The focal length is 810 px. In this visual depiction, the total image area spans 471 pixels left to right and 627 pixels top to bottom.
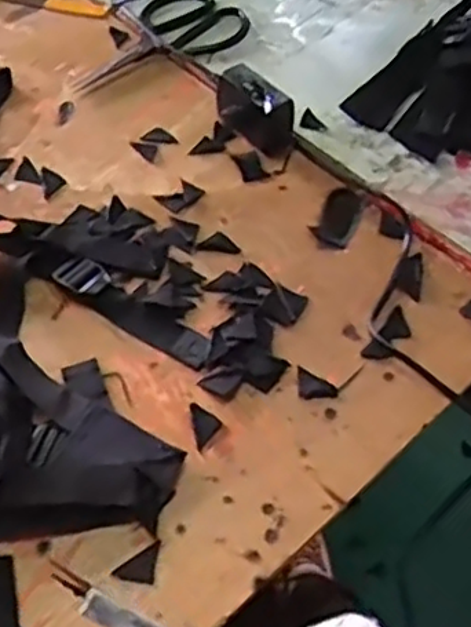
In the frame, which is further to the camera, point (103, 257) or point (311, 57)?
point (311, 57)

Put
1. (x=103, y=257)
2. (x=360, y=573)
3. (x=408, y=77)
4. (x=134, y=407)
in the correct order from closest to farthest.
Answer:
(x=134, y=407)
(x=103, y=257)
(x=408, y=77)
(x=360, y=573)

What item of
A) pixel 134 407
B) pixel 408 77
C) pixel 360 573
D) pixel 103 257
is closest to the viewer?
pixel 134 407

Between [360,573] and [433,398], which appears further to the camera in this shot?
[360,573]

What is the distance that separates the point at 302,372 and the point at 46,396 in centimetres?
16.8

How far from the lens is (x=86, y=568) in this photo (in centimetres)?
47.3

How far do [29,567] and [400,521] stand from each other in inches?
33.24

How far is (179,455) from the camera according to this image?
508 millimetres

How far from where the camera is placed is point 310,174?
0.639 meters

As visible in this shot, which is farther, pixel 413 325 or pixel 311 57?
pixel 311 57

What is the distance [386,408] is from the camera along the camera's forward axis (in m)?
0.535

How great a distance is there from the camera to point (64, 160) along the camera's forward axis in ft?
2.129

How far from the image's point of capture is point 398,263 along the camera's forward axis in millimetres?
589

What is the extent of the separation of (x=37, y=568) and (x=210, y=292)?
0.704ft

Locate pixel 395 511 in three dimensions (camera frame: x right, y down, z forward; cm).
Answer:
(23.8, 29.3, 122.5)

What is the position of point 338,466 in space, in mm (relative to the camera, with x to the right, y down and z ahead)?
(64, 94, 509)

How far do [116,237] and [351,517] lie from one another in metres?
0.745

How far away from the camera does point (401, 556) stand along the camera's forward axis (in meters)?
1.196

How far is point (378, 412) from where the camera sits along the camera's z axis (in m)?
0.533

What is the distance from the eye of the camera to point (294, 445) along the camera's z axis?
20.38 inches

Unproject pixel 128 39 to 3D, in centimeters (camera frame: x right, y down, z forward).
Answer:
(-10.0, -25.7, 73.7)

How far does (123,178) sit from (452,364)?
11.38 inches

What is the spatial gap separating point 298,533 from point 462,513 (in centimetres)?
80.8
